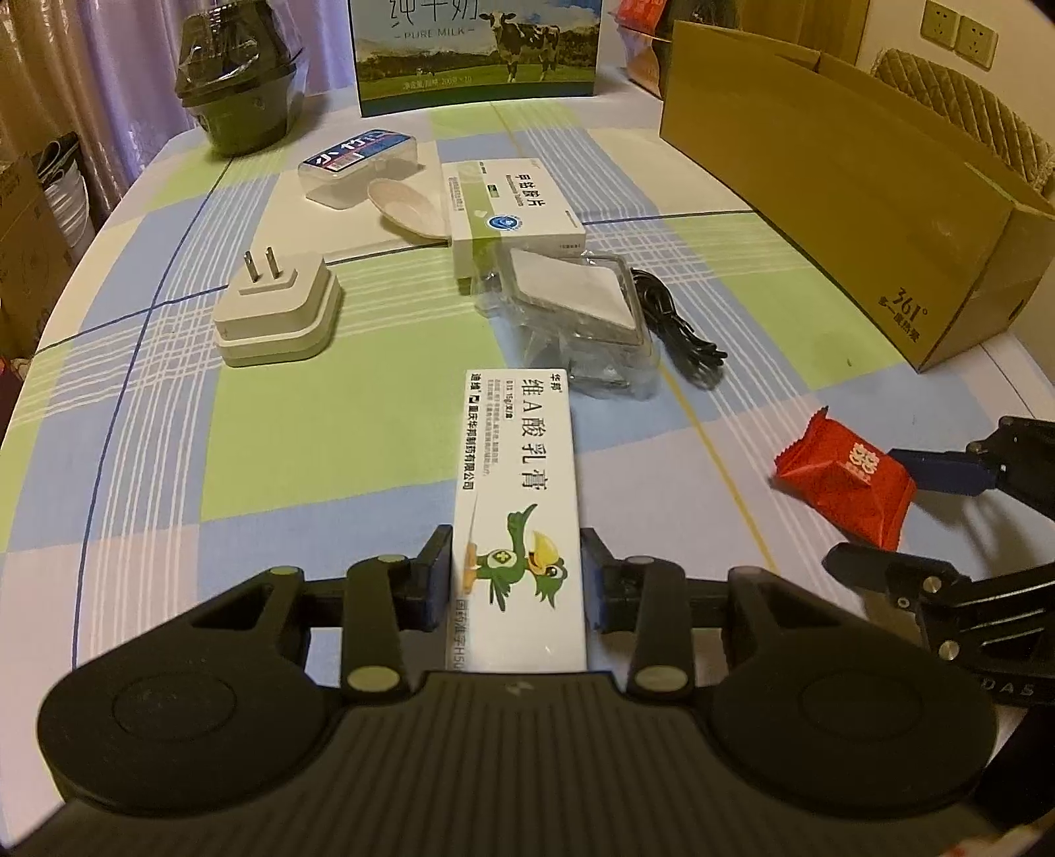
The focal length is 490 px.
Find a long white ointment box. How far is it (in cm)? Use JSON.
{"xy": [520, 475], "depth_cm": 15.7}
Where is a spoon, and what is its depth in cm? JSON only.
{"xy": [409, 207], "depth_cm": 30.2}
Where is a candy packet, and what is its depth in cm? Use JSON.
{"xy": [843, 484], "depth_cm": 16.7}
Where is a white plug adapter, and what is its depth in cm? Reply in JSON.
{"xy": [277, 309], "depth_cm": 21.6}
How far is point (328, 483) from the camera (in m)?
0.19
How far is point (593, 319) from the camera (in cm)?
20.1
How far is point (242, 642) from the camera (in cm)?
6.1
